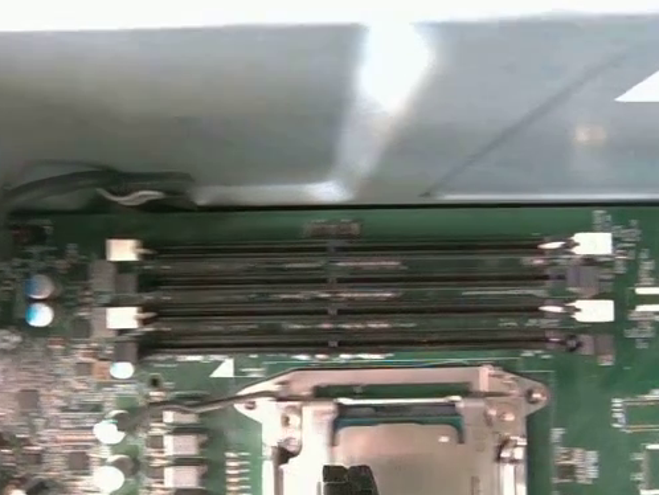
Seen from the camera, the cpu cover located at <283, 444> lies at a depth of 0.17 meters.
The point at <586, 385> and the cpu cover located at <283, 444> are 0.10 meters apart.
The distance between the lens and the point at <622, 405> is 0.18 meters.
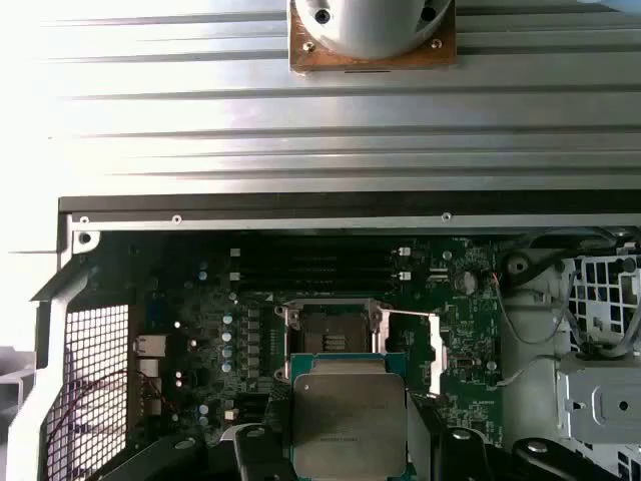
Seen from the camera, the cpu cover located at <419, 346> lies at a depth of 0.34 meters.
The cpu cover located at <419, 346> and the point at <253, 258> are 0.16 meters apart.
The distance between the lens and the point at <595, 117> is 0.37 meters.
